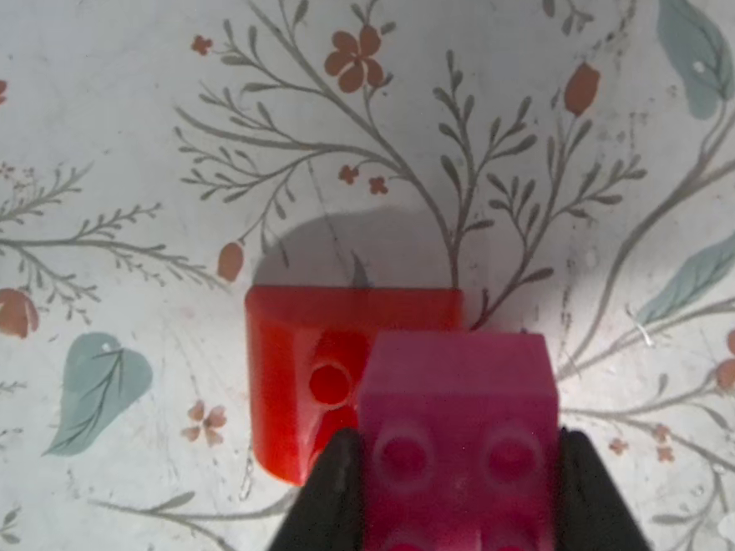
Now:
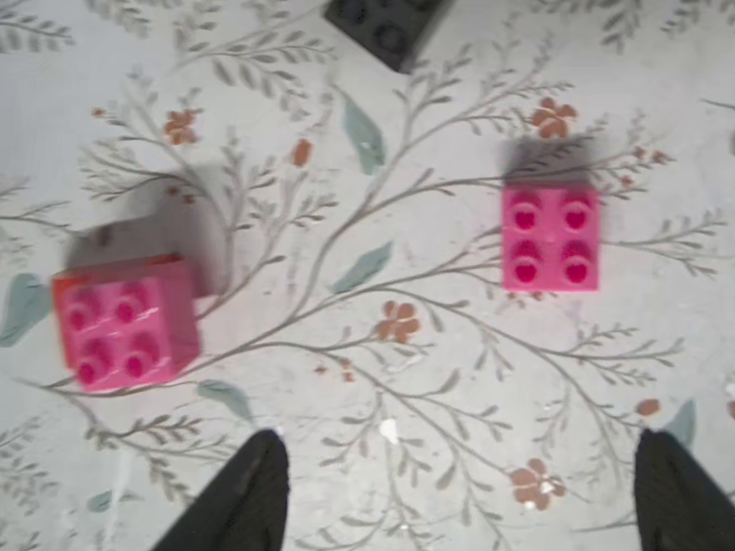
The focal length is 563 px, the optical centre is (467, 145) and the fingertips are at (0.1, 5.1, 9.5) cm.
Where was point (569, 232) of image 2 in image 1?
out of view
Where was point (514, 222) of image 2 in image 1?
out of view
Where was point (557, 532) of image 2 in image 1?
out of view
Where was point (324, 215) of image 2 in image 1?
[623, 194]
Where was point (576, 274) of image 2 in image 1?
out of view
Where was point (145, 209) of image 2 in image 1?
[302, 209]
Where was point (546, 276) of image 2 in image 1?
out of view
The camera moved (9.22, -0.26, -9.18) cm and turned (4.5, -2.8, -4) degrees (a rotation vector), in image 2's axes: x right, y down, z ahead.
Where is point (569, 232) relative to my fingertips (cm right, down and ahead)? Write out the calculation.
Same point in image 1: out of view, so can't triangulate
Depth by eye ≈ 18.4 cm
Right of the camera = (x - centre x) · depth / focal length = (569 - 467) · 18.4 / 563 = 3.3 cm
Down from the camera = (y - centre y) · depth / focal length = (232 - 145) · 18.4 / 563 = 2.8 cm
Offset = (right, down, depth) - fingertips = (3.3, 2.8, 18.4) - (0.1, 5.1, 9.5) = (3.2, -2.3, 8.9) cm
Between the fingers? no
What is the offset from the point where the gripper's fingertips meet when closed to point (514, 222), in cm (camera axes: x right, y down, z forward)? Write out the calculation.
Same point in image 1: out of view, so can't triangulate
Depth by eye ≈ 18.2 cm
Right of the camera ≈ 1.5 cm
Down from the camera ≈ 2.3 cm
Offset = (right, down, depth) - fingertips = (1.5, 2.3, 18.2) - (0.1, 5.1, 9.5) = (1.4, -2.8, 8.7) cm
Between the fingers? no
